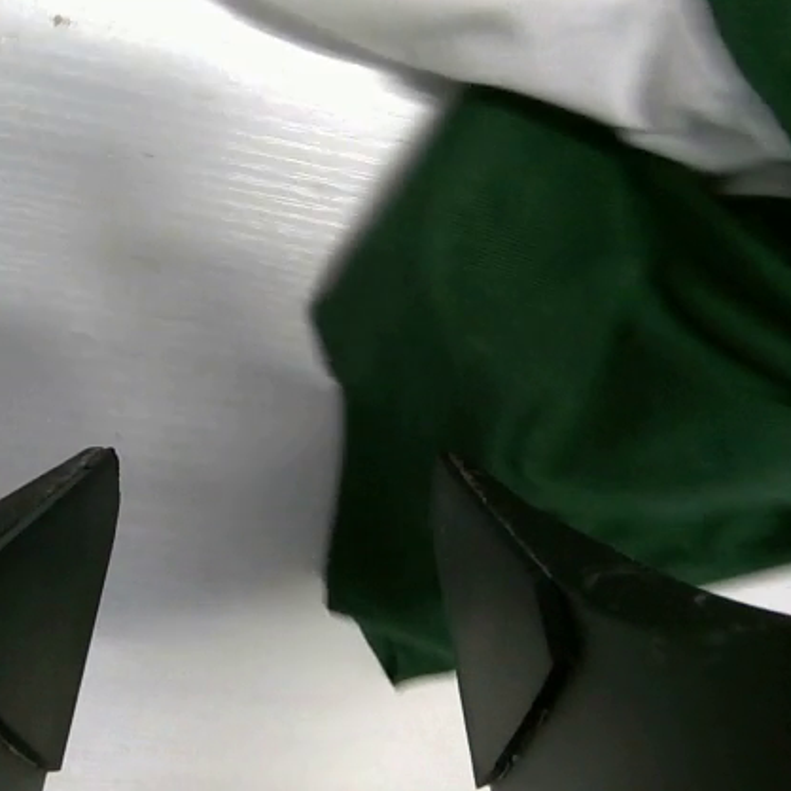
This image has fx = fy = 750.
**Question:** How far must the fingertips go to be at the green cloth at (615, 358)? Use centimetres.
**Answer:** 8.2 cm

